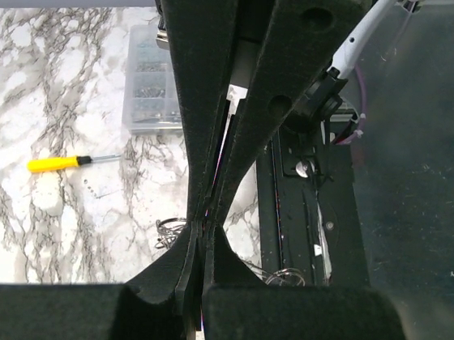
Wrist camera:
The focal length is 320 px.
Am I to the right of the yellow-handled screwdriver, meaning I should slide left?
Options: No | Yes
Answer: Yes
